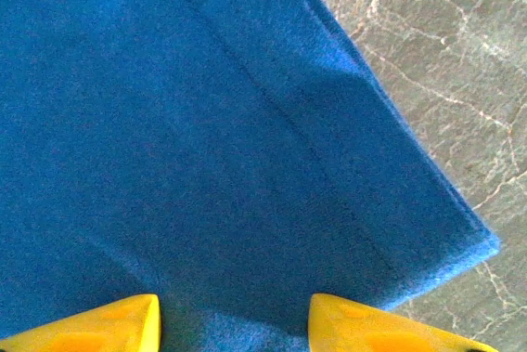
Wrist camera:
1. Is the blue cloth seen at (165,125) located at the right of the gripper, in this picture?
No.
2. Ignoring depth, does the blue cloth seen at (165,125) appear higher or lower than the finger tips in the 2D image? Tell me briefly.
The blue cloth seen at (165,125) is higher in the 2D image.
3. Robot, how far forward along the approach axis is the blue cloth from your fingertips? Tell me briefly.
Approximately 1.7 centimeters.
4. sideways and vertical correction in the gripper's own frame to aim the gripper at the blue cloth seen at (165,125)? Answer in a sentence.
Go 1.7 centimeters to the left and 4.4 centimeters up.
